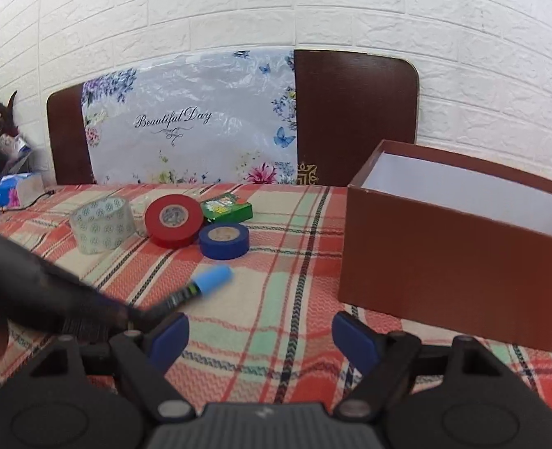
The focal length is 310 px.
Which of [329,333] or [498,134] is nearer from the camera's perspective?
[329,333]

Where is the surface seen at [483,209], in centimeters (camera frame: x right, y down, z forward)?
(24.9, -2.3, 30.6)

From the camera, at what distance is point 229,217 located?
1.231 feet

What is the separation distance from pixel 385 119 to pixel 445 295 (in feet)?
1.145

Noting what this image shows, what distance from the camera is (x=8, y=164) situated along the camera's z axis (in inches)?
21.74

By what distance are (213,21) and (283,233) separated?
0.412 metres

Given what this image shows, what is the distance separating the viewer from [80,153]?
598mm

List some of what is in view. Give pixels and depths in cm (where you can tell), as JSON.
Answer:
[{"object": "table", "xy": [290, 292], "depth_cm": 26.1}, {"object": "green pack", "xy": [227, 208], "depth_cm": 38.5}, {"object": "flowered plastic sheet", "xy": [191, 119], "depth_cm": 52.1}, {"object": "clear patterned tape roll", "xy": [103, 224]}, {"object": "red tape roll", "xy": [173, 220], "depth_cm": 34.0}, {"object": "blue tape roll", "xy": [224, 240], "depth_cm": 31.7}]

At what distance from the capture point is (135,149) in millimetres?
566

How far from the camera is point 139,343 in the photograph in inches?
3.41

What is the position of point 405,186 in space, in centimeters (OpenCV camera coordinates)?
(15.6, -4.8, 34.4)

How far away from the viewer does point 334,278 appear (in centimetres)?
27.7

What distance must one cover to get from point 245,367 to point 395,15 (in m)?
0.544

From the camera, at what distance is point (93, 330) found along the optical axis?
0.389 feet

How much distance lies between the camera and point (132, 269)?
0.290 metres

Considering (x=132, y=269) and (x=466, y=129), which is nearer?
(x=132, y=269)

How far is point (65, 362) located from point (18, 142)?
88.6 centimetres

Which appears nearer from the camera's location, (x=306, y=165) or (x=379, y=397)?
(x=379, y=397)
